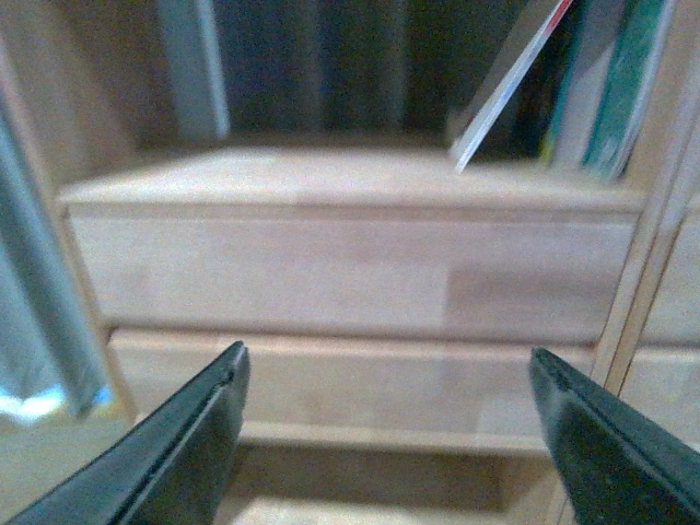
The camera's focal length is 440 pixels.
| depth at point (697, 238) | 40.2 cm |
| camera depth of point (391, 228) | 43.3 cm |
| point (534, 279) depth from viewpoint | 44.5 cm |
| point (59, 219) camera distance | 45.8 cm |
